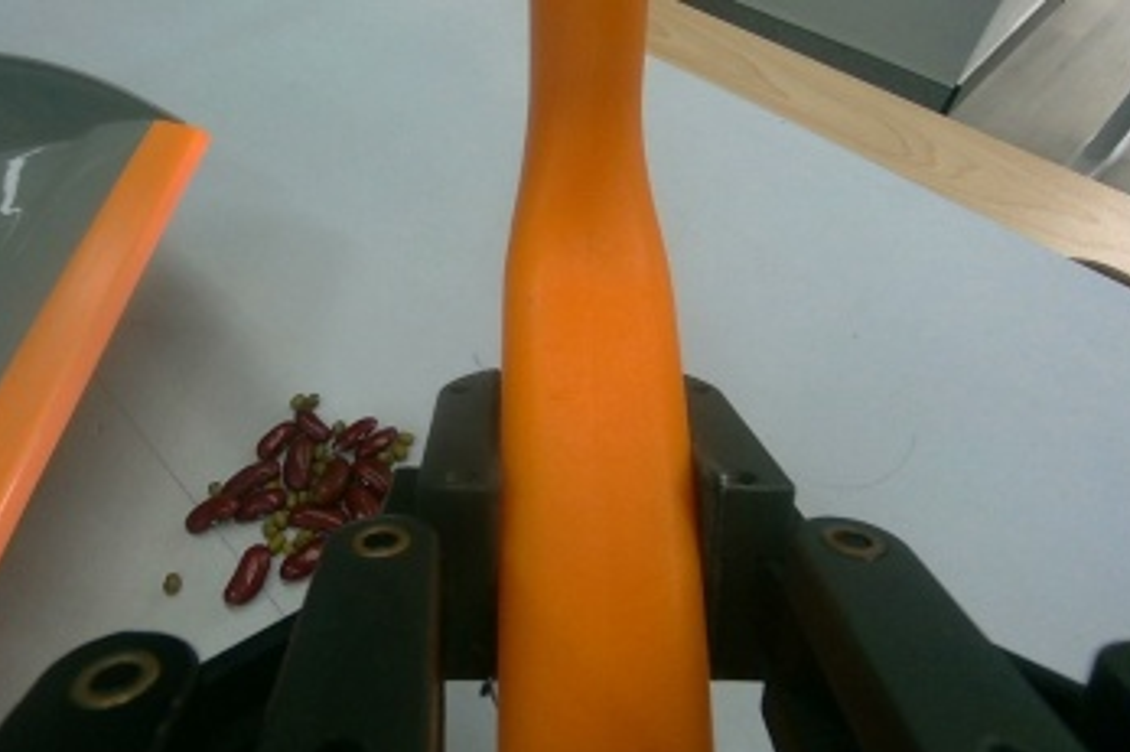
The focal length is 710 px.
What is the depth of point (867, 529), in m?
0.073
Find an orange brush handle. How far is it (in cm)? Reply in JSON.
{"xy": [604, 639], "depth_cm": 7.3}
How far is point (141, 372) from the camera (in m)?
0.233
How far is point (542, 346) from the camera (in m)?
0.093
